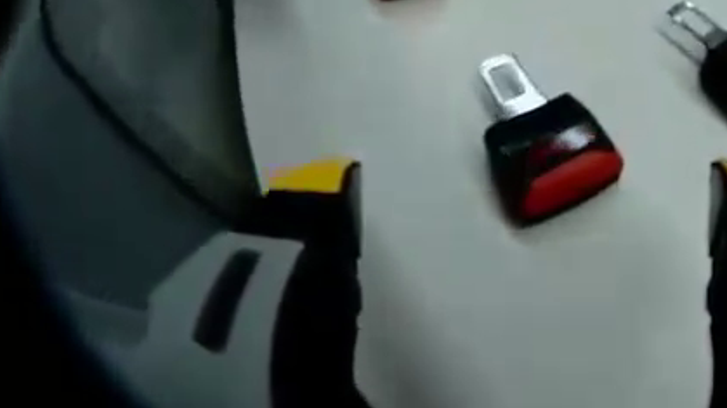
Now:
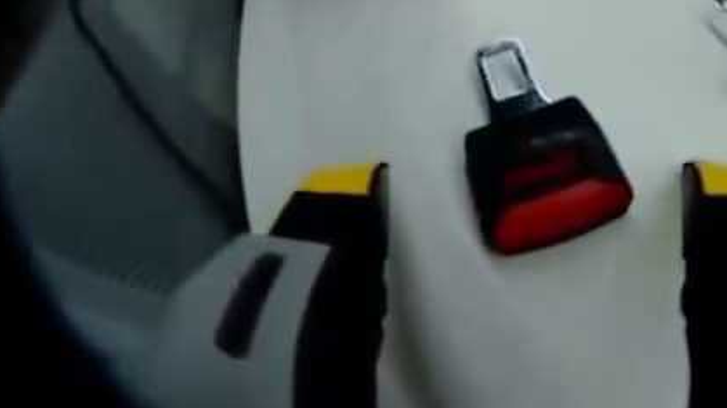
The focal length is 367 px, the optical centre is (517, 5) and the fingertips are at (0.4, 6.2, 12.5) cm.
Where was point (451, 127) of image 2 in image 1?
[462, 127]
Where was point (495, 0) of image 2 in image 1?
[484, 22]
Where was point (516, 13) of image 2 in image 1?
[504, 31]
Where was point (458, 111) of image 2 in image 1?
[466, 114]
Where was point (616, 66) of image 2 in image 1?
[593, 69]
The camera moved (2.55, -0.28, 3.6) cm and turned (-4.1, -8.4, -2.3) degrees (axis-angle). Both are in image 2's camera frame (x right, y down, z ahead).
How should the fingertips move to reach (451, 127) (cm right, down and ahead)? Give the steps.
Same point in image 1: (462, 127)
Lens distortion: small
Corrected for the turn = (462, 127) rotated by (4.1, 8.4, 2.3) degrees = (513, 96)
Parallax in x = 513 - 451 = 62 px
Pixels from centre = 513 - 517 = -4 px
Depth = (focal length × move right - pixels from centre × move ahead) / parallax = (367 × 2.55 - (-4) × 3.6) / 62 = (935.85 - (-14.4)) / 62 = 950.25 / 62 = 15.3 cm
Right of the camera ≈ -2.9 cm
Down from the camera ≈ 5.3 cm
From the fingertips = (right, down, depth) - fingertips = (-2.9, 5.3, 15.3) - (0.4, 6.2, 12.5) = (-3.3, -0.9, 2.8) cm
Between the fingers? no
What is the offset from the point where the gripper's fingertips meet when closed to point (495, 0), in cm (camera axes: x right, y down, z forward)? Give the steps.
Same point in image 1: (484, 22)
Lens distortion: small
Corrected for the turn = (484, 22) rotated by (4.1, 8.4, 2.3) degrees = (538, -5)
Parallax in x = 538 - 495 = 43 px
Pixels from centre = 538 - 517 = 21 px
Depth = (focal length × move right - pixels from centre × move ahead) / parallax = (367 × 2.55 - 21 × 3.6) / 43 = (935.85 - 75.6) / 43 = 860.25 / 43 = 20.0 cm
Right of the camera = (x - centre x) × depth / focal length = (495 - 517) × 20.0 / 367 = -1.2 cm
Down from the camera = (y - centre y) × depth / focal length = (0 - 5) × 20.0 / 367 = -0.3 cm
From the fingertips = (right, down, depth) - fingertips = (-1.2, -0.3, 20.0) - (0.4, 6.2, 12.5) = (-1.6, -6.5, 7.5) cm
Between the fingers? no
